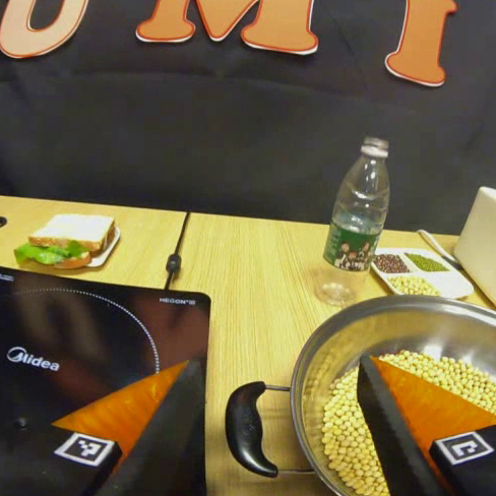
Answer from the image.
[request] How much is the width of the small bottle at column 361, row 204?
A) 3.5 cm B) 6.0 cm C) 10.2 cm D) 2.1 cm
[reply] B)
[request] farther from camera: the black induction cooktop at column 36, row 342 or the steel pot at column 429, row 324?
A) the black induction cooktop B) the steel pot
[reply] B)
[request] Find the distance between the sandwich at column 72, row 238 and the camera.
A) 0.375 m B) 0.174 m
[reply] A)
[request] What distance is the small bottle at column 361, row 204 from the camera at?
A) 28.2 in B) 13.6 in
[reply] B)
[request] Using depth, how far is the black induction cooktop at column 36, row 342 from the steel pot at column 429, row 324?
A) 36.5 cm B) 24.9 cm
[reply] A)
